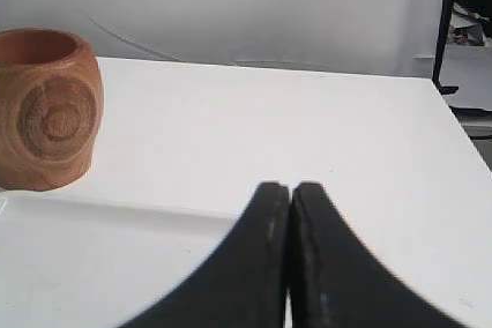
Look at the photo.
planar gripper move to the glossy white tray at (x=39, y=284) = 155 mm to the left, 170 mm down
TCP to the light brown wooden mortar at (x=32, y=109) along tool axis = 287 mm
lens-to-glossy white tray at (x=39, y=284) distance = 368 mm
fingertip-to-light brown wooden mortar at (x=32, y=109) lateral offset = 179 mm to the left
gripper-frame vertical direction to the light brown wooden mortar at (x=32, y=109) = down
